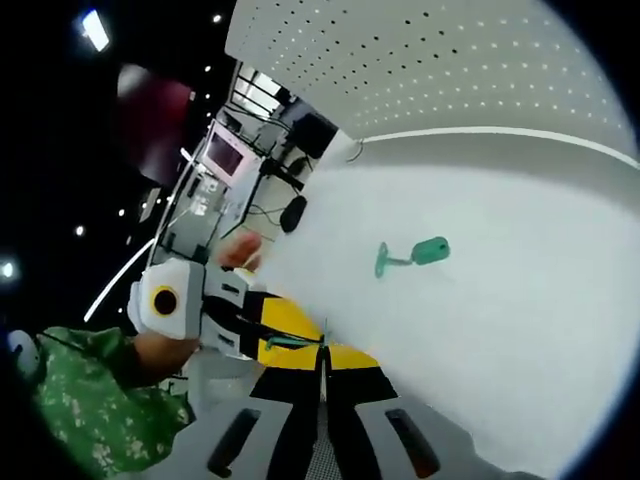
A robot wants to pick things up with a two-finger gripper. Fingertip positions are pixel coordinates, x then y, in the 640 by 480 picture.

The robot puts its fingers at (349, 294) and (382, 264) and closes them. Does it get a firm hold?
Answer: No

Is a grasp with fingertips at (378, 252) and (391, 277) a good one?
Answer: Yes

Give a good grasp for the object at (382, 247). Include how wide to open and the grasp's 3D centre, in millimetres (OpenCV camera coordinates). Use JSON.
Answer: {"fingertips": [[379, 294], [390, 233]], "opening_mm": 83, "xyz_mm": [78, 19, 259]}

